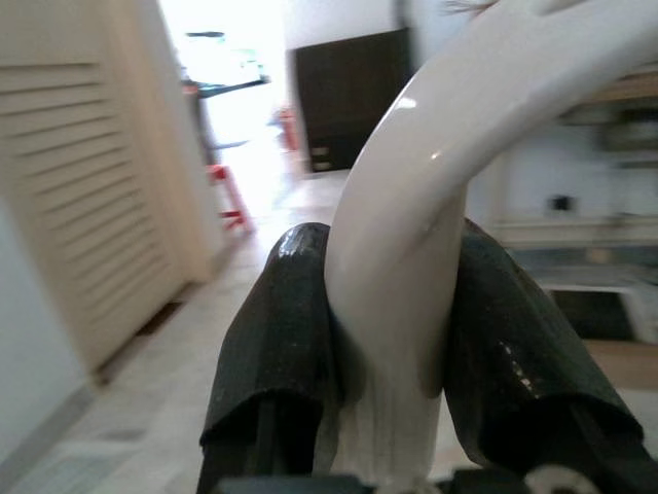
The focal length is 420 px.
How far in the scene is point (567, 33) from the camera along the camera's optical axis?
8.1 centimetres

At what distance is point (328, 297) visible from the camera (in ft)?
0.223

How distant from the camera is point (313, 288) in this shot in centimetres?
6.8

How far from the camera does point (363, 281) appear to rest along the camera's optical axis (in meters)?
0.061

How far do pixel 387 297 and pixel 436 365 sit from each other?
0.019m

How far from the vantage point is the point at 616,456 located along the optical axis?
0.074 meters

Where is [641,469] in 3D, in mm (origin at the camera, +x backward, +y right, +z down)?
(-92, 69, 51)

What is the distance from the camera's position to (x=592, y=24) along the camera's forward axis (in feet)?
0.260

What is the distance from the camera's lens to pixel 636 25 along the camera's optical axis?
0.250 feet

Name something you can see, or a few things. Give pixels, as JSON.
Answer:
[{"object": "curved dustpan handle", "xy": [410, 236]}]

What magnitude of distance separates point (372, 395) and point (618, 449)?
46 mm

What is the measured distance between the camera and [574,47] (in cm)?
8.1

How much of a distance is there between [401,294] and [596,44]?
6.4 centimetres

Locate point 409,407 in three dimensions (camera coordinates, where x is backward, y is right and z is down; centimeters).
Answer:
(-7.4, 1.4, 3.0)
